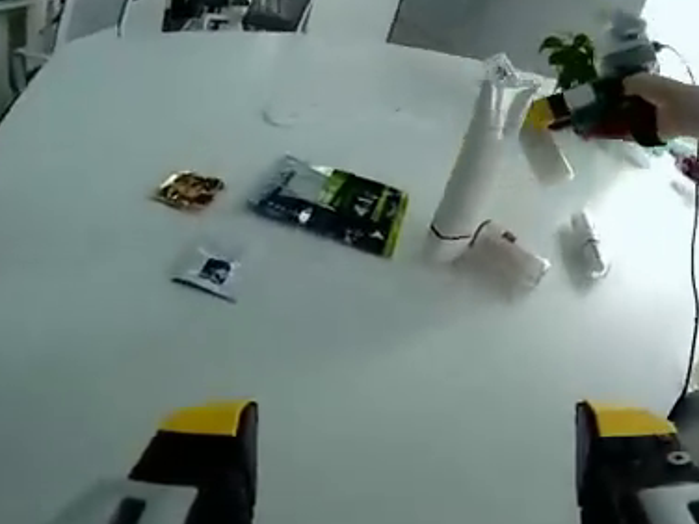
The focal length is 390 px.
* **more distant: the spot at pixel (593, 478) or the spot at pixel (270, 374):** the spot at pixel (270, 374)
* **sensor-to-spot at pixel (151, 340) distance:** 10 inches
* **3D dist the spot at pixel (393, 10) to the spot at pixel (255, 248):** 120 inches
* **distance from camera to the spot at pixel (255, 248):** 13 inches
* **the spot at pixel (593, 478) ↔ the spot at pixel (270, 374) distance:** 9 inches
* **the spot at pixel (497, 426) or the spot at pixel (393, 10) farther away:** the spot at pixel (393, 10)
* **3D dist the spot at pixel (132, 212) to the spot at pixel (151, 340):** 6 inches
